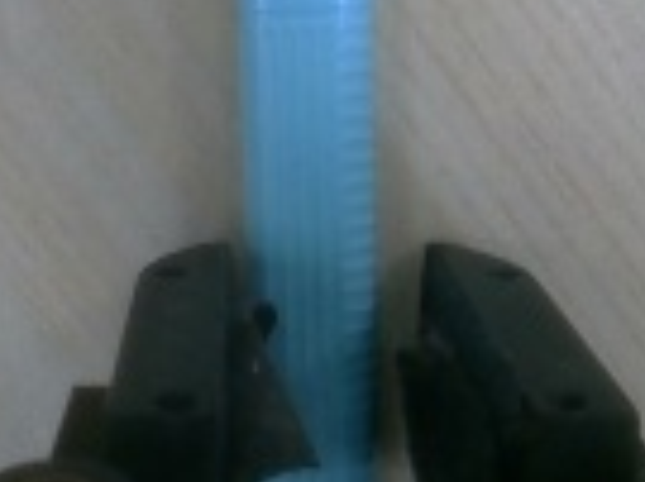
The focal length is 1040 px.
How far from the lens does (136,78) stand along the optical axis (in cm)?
10.1

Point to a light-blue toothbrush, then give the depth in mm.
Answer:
(312, 164), 97 mm

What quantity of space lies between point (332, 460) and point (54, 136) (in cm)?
4.2

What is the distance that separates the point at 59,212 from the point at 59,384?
0.061 feet

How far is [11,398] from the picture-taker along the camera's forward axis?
0.11 m

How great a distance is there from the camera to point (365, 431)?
88 mm

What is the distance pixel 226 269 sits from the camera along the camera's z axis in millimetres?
97

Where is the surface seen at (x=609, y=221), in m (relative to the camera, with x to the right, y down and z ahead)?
(0.027, -0.002, 0.103)

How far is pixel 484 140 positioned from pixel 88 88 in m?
0.04

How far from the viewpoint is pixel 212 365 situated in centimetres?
7.2

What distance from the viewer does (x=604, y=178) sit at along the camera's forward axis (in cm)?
10.2

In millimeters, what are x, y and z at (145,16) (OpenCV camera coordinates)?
(-17, -22, 99)

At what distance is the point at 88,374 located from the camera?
10.7 centimetres

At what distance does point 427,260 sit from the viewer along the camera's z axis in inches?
3.99

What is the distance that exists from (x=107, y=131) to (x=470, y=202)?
0.119ft
